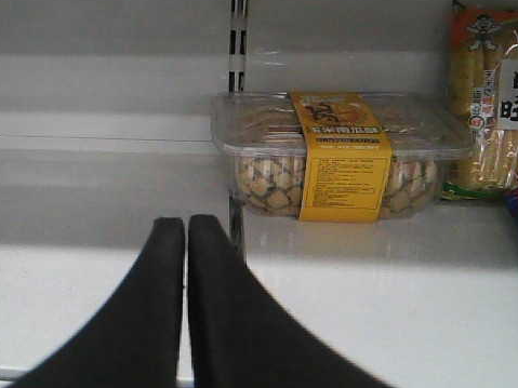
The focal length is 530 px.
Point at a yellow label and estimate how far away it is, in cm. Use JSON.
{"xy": [339, 156], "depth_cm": 46.8}
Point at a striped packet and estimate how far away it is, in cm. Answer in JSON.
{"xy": [491, 101], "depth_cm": 52.4}
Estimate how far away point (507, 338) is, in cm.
38.2
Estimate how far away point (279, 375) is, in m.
0.061
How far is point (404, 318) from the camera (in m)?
0.401
